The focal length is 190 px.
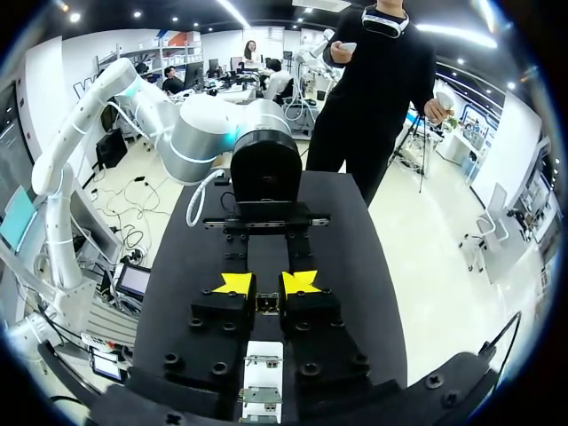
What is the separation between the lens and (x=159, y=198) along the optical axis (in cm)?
168.5

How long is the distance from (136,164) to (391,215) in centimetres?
328.9

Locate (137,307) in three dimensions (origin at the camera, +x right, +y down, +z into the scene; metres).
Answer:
(-0.698, 0.512, 0.667)

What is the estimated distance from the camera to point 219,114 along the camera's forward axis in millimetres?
270

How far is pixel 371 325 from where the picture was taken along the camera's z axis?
0.34m

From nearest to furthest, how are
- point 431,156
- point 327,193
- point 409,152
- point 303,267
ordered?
point 303,267, point 327,193, point 431,156, point 409,152

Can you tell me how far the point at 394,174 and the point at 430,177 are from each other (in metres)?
0.91

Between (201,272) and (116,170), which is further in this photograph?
(116,170)

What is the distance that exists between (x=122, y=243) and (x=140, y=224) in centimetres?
26.7

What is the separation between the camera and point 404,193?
1922 millimetres

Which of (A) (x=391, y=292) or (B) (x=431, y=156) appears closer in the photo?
(A) (x=391, y=292)

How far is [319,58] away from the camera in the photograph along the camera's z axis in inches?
58.89

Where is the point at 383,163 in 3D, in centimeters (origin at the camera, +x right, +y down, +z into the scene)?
(54.9, -21.9, 80.4)

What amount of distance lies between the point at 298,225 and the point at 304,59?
2.19 m

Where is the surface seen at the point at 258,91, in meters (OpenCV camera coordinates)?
(-0.204, -1.585, 2.216)

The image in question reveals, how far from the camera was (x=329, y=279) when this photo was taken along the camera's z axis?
44.0 cm

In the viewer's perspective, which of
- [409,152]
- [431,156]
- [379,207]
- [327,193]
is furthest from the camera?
[409,152]

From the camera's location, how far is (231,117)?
11.14 inches

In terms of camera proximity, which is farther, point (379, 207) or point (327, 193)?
point (379, 207)

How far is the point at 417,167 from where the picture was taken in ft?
7.64

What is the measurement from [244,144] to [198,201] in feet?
1.72

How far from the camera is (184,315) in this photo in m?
0.36

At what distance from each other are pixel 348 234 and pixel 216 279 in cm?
39.6
